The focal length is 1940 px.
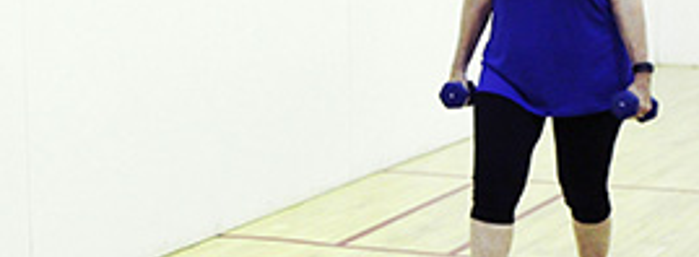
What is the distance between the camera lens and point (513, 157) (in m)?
5.24

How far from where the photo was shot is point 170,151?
6.90 metres

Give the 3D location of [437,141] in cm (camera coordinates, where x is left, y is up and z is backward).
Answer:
(-43, -6, -939)

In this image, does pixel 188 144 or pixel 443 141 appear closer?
pixel 188 144

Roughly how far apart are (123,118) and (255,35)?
1010mm

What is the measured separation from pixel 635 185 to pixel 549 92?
3176mm

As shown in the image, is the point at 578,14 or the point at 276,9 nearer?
the point at 578,14

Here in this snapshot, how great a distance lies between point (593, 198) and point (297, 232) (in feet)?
6.60

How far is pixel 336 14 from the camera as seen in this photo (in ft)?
26.8

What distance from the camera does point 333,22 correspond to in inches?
321

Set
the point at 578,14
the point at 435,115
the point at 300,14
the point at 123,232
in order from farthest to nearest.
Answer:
1. the point at 435,115
2. the point at 300,14
3. the point at 123,232
4. the point at 578,14

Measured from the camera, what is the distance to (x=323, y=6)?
8.03m

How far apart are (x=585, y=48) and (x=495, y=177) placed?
1.40 ft

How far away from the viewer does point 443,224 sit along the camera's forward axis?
7486 mm

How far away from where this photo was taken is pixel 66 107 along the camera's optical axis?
6275 mm

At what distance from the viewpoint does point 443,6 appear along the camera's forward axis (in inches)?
368

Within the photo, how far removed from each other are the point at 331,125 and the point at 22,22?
2395mm

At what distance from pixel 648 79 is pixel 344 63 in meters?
3.10

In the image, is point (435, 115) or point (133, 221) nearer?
point (133, 221)

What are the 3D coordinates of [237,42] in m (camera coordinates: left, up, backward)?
(0.42, 0.33, -7.33)

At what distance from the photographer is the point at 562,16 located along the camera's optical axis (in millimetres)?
5176

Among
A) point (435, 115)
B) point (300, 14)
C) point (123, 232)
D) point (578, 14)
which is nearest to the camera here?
point (578, 14)

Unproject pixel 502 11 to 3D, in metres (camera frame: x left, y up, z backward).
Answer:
(-0.41, 0.32, -5.26)
